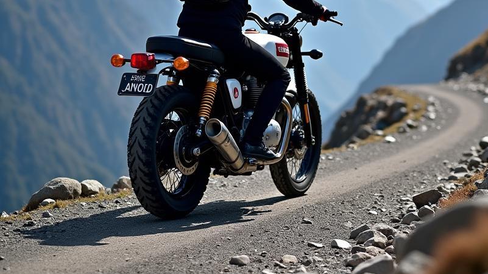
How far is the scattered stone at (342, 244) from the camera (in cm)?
820.3
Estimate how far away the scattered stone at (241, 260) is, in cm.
719.9
